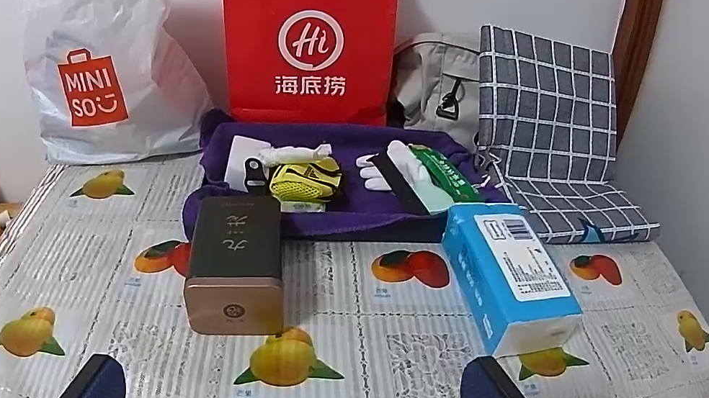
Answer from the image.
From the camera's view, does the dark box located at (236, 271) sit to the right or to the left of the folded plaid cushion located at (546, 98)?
left
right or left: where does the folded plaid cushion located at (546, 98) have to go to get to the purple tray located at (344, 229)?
left
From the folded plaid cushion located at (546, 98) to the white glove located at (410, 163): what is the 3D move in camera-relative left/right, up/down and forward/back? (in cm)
left 21.7, down 10.6 and back 0.6
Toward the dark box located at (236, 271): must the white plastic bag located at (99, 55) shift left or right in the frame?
right
